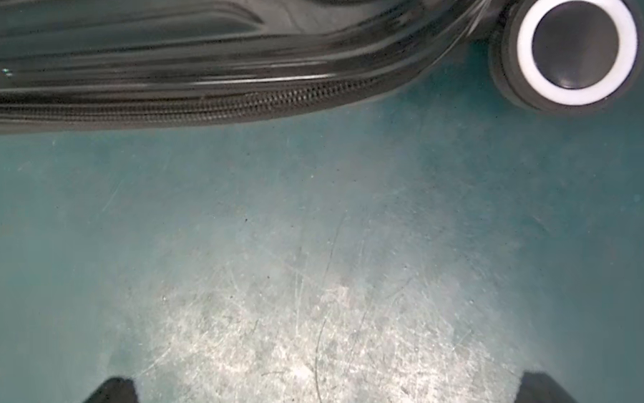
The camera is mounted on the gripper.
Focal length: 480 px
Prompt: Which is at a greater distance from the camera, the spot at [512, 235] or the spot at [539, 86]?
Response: spot at [512, 235]

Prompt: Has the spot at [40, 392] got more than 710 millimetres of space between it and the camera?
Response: no

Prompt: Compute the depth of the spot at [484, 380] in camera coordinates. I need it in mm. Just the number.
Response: 266

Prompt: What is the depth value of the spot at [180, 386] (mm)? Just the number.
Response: 291

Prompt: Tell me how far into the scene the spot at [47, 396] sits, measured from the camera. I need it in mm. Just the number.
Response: 305

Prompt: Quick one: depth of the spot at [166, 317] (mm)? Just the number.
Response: 289

